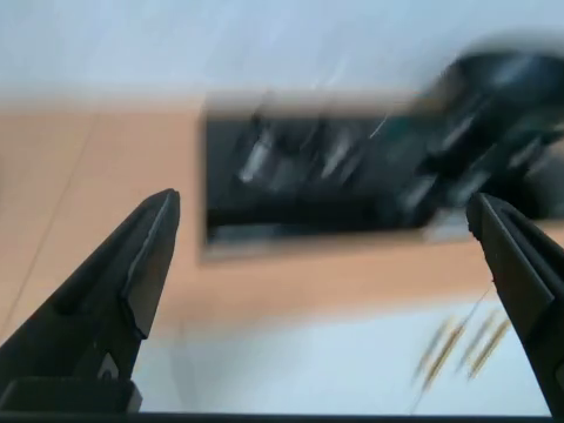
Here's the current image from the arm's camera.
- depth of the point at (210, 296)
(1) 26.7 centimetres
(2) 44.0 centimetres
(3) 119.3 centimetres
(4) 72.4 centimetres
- (2) 44.0 centimetres
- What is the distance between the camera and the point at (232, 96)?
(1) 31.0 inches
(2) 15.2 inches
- (1) 31.0 inches
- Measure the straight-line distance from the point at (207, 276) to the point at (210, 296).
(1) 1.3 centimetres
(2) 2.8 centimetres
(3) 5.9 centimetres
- (2) 2.8 centimetres
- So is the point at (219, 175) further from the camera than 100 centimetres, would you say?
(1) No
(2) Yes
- (1) No
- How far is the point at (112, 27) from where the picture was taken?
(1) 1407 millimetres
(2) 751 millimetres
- (2) 751 millimetres
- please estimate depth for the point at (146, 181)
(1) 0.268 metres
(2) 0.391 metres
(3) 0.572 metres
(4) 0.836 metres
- (3) 0.572 metres
